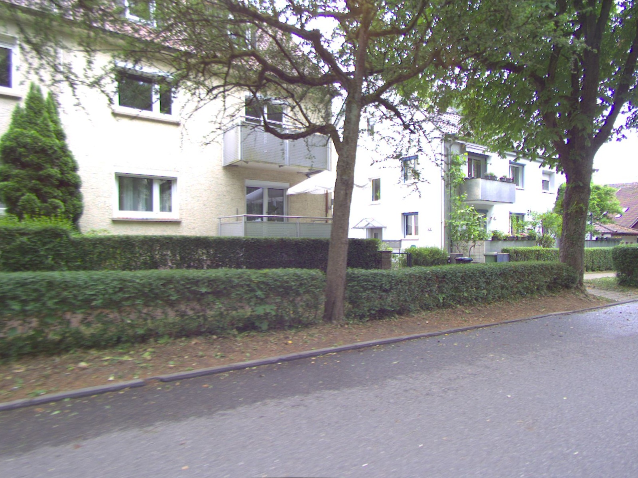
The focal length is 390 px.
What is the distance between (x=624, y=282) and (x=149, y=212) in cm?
1659

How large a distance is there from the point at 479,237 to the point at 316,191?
8588mm

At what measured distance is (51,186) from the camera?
29.3 ft

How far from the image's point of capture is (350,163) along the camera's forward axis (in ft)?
23.2

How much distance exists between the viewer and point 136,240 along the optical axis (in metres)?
8.43

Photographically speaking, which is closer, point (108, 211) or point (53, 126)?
point (53, 126)

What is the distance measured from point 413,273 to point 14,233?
25.5ft

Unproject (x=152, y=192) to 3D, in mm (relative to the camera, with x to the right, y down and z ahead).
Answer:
(-5014, -1342, 11586)

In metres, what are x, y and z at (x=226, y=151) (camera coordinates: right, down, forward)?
(-2.96, -2.70, 12.40)

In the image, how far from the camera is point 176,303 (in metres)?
5.35

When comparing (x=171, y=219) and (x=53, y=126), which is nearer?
(x=53, y=126)

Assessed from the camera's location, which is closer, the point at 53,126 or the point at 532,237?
the point at 53,126

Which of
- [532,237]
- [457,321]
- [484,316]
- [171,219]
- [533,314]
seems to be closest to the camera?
[457,321]

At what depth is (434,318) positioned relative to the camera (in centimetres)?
772

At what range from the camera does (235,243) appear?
9.75 m

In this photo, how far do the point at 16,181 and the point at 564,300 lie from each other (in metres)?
13.7

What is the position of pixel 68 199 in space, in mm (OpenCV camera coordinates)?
(-6136, -932, 9284)

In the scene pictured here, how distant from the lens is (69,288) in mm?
4411

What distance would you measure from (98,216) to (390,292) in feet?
26.8

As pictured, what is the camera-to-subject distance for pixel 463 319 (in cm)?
792

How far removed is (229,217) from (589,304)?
1059 centimetres

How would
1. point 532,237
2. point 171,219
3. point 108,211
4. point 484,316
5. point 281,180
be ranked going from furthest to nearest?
point 532,237
point 281,180
point 171,219
point 108,211
point 484,316

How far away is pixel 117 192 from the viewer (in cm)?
1122
